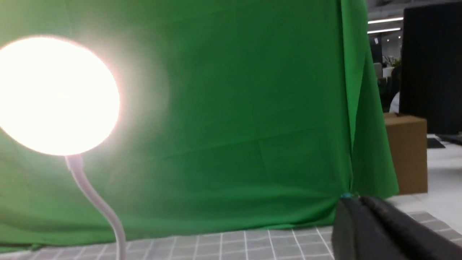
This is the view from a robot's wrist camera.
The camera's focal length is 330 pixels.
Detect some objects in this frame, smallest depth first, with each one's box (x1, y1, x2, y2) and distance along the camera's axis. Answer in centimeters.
green cloth backdrop: [0, 0, 398, 251]; 64.1 cm
brown cardboard box: [384, 113, 428, 195]; 74.5 cm
black monitor: [400, 2, 462, 134]; 92.6 cm

